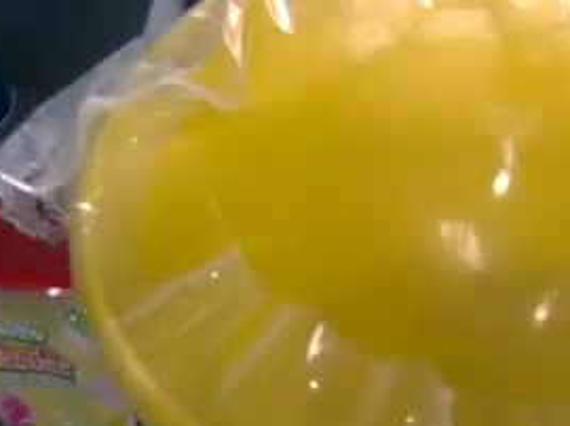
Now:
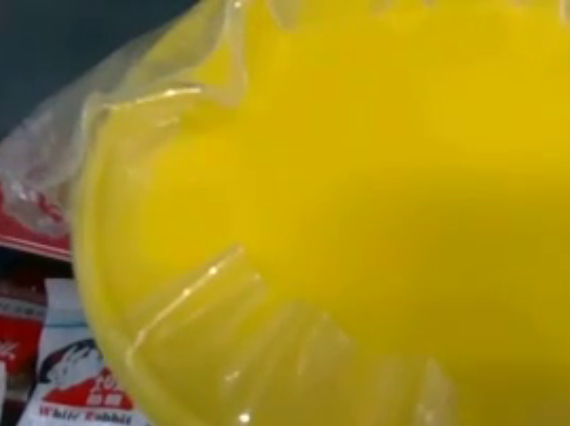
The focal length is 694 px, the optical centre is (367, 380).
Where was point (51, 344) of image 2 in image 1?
out of view
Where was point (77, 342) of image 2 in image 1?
out of view
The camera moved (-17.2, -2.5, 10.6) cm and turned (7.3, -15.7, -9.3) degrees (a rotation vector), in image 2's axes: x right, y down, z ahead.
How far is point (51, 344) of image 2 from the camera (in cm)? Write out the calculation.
Match in image 1: out of view, so can't triangulate
Estimated depth: about 68.2 cm
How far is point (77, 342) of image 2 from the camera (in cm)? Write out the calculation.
Match in image 1: out of view, so can't triangulate
Estimated depth: about 68.4 cm
